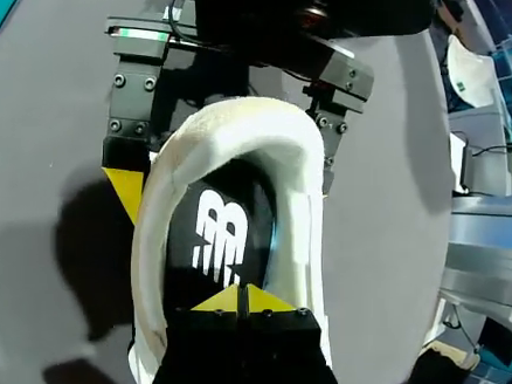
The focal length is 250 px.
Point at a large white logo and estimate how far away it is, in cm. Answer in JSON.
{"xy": [222, 223], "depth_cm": 13.4}
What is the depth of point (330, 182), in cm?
13.8
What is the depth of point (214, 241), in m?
0.133
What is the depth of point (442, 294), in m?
0.574
